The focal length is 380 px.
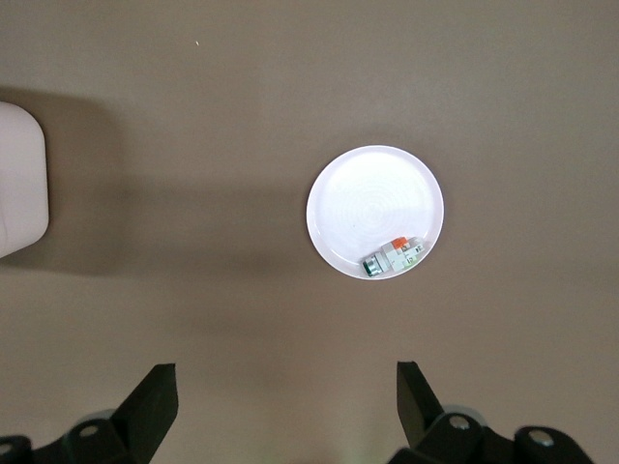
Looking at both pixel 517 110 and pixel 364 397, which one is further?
pixel 364 397

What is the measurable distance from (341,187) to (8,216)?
1.358 ft

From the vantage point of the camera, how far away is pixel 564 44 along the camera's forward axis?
18.19 inches

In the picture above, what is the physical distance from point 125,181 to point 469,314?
535 millimetres

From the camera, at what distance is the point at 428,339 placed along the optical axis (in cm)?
56.4

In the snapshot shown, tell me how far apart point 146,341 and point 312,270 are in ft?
0.95

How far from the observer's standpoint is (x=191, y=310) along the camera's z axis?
570 mm

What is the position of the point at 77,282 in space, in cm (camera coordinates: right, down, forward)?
(-35.8, 7.5, 56.8)

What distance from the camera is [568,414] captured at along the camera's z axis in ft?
1.92

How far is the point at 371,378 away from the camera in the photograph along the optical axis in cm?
58.4

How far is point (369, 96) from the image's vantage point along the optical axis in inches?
19.16

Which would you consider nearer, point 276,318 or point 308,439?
point 276,318

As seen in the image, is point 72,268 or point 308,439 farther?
point 308,439

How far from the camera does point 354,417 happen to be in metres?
0.60

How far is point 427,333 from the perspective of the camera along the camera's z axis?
0.56 meters

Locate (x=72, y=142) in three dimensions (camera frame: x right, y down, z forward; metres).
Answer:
(-0.335, -0.127, 0.518)

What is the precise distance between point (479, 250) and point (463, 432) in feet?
1.55

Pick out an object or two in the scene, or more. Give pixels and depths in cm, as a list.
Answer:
- box (18, 183): 46.1 cm
